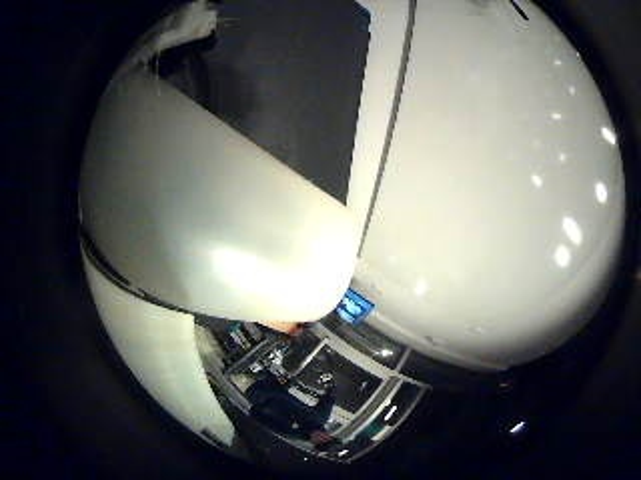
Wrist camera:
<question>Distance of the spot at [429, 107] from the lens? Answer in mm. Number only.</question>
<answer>427</answer>
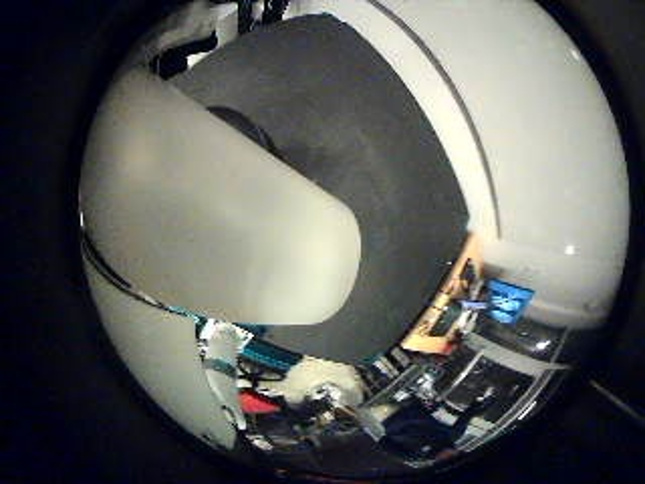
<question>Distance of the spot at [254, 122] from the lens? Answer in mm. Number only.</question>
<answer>267</answer>
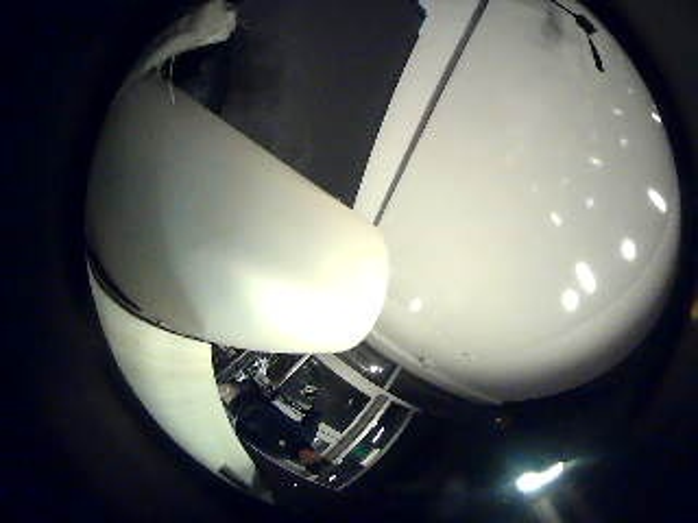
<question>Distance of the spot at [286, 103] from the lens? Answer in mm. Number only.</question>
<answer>255</answer>
